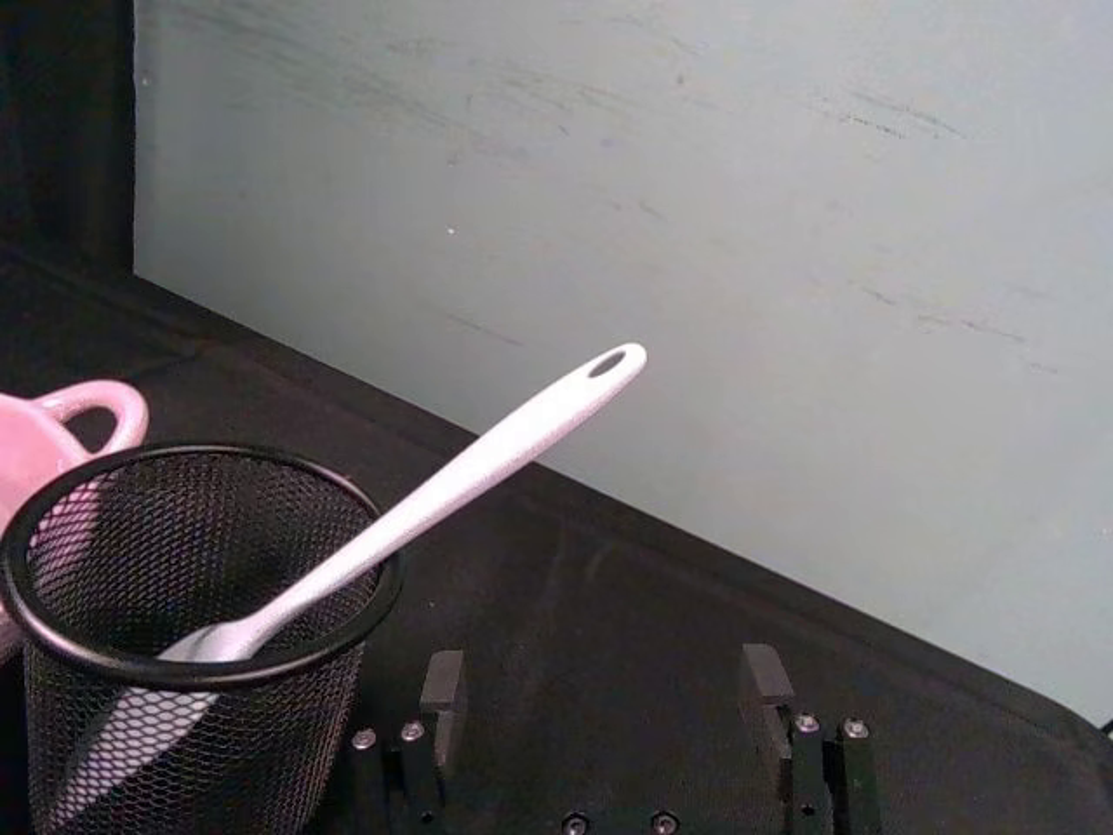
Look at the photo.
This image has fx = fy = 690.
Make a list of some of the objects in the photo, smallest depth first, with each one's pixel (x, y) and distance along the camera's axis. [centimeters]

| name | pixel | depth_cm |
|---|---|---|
| white spatula | [113, 754] | 16.0 |
| black mesh cup | [117, 559] | 21.0 |

